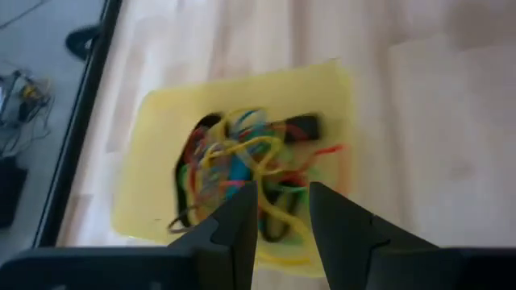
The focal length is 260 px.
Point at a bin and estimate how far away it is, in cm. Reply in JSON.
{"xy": [161, 128], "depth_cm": 25.2}
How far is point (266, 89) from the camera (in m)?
0.199
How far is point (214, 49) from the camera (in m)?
0.312
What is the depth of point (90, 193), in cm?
33.1
